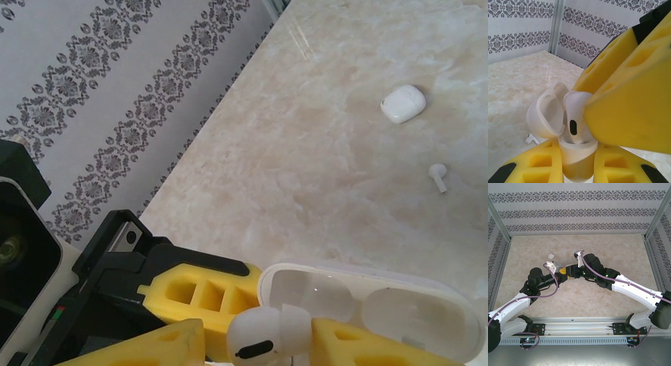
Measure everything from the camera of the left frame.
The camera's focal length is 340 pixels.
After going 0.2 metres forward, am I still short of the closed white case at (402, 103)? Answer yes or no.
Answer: yes
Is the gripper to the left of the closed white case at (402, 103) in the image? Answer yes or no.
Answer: yes
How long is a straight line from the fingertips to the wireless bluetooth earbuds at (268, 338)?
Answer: roughly 1.3 centimetres
